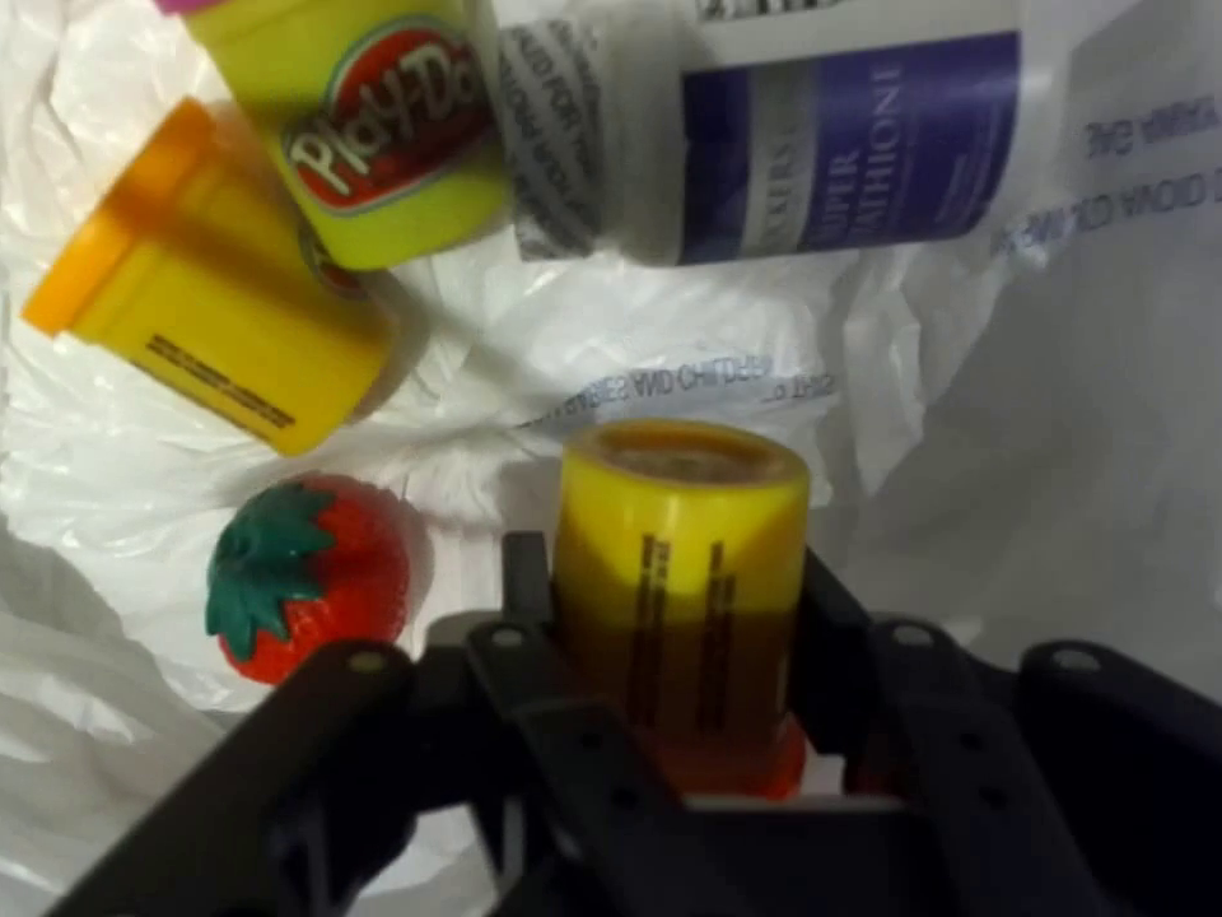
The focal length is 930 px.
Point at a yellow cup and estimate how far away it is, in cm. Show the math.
Pixel: (195, 282)
Endpoints: (101, 203), (359, 401)
Span in the image = sqrt((359 - 101)^2 + (401 - 203)^2) = 325 px
True span: about 5.6 cm
Depth = focal length * true span / span in the image = 930 * 5.6 / 325 = 16.0 cm
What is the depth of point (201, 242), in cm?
16.0
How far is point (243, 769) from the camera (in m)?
0.098
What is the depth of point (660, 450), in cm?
15.4
